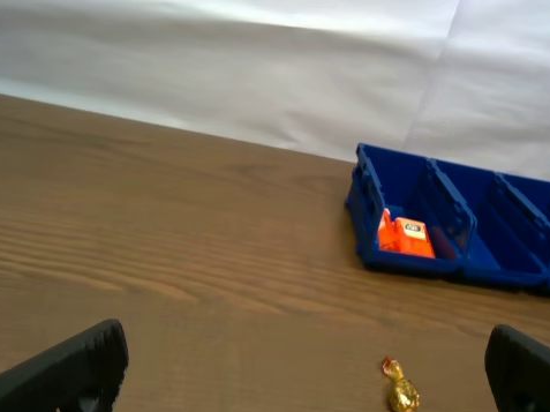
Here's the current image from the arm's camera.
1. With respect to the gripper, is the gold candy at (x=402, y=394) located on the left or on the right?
Right.
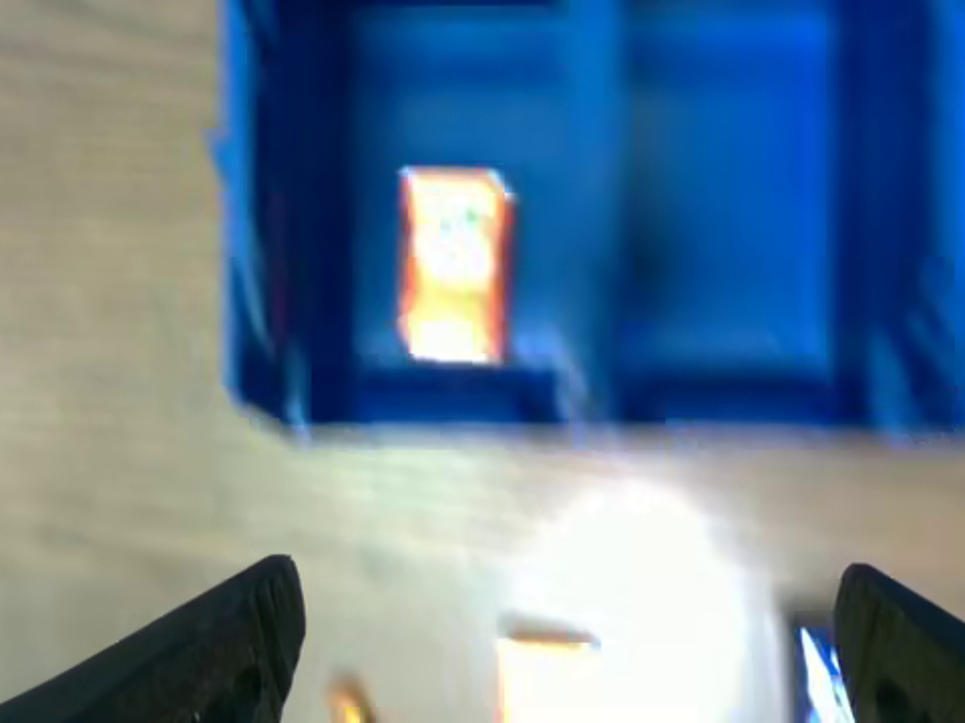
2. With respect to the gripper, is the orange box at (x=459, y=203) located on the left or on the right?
Left.
